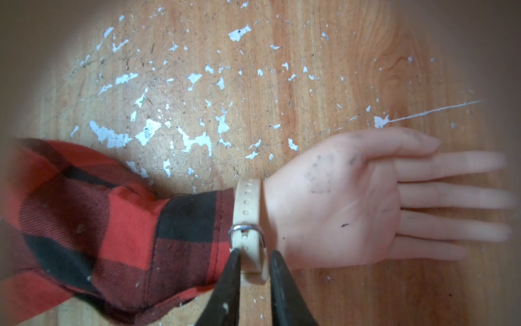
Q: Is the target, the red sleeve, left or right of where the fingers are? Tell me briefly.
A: Should be left.
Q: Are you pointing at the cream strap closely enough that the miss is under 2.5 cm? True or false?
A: true
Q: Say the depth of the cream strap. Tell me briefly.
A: Roughly 9.5 cm from the viewpoint.
